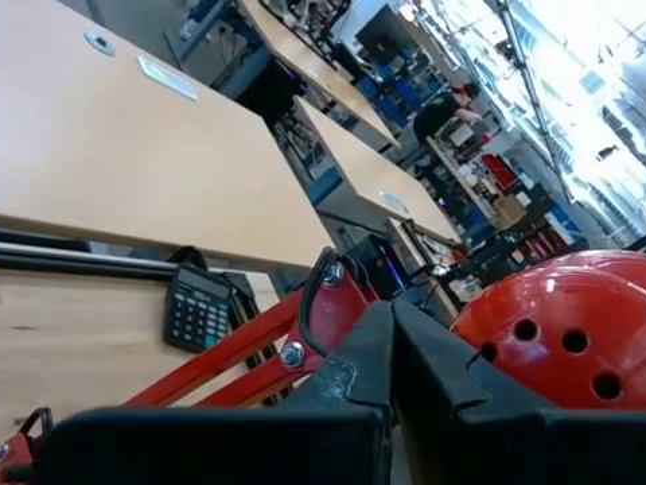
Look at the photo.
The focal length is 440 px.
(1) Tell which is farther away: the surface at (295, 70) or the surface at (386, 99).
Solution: The surface at (386, 99).
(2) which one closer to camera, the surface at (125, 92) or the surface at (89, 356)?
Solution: The surface at (89, 356).
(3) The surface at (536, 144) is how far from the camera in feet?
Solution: 16.3 ft.
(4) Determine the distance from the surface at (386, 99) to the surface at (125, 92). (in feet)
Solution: 13.2 ft.
